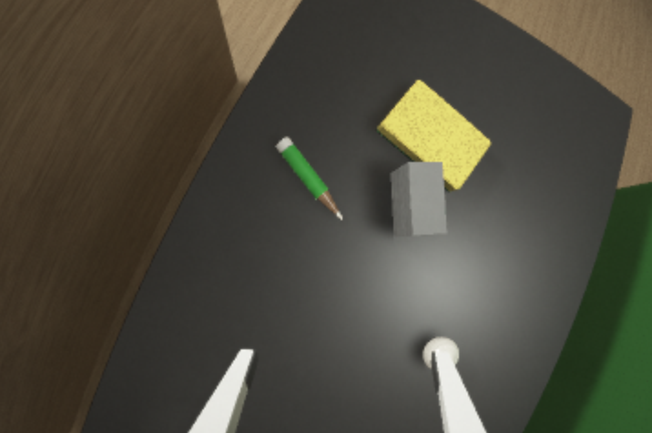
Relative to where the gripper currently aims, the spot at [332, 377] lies 28 mm to the left and 243 mm down.
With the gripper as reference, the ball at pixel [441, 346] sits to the right.
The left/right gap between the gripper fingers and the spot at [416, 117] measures 61 mm to the right.
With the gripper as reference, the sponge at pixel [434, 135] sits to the right.
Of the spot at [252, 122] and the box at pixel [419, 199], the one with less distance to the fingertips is the box at pixel [419, 199].
